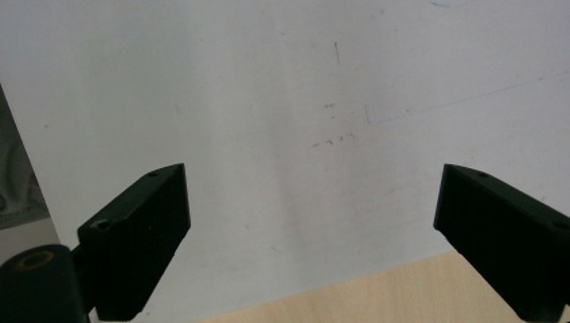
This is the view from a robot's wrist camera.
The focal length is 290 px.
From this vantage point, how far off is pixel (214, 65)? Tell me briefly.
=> 8.3 inches or so.
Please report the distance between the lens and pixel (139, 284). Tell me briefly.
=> It's 2.8 inches away.
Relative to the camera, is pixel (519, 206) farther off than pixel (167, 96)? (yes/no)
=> No
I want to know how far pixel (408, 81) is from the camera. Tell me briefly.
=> It's 8.8 inches away.
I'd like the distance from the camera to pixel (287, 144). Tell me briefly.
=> 8.7 inches.
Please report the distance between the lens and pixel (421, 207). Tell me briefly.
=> Pixel (421, 207) sits about 9.3 inches away.
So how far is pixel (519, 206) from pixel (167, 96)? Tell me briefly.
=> Somewhere around 8.2 inches.
